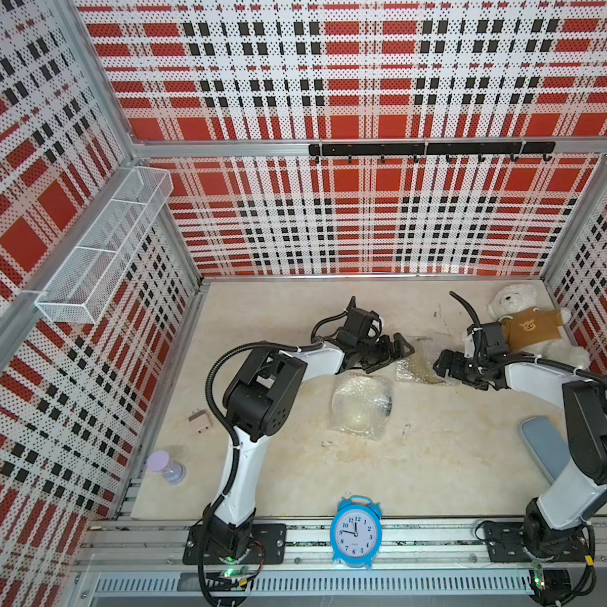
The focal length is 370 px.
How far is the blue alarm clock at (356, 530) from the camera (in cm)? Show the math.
Actual size ~ 10.3 cm
Opposite edges: (330, 530), (381, 530)
Size in pixels = 381 - 330 = 51 px
Depth = focal length * actual size / size in pixels = 370 * 10.3 / 51 = 74.7 cm
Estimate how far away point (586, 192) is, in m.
1.023
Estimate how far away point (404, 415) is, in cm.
93.1
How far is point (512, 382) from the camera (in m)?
0.682
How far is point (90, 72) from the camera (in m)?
0.770
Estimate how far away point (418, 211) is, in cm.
109.7
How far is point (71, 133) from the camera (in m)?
0.743
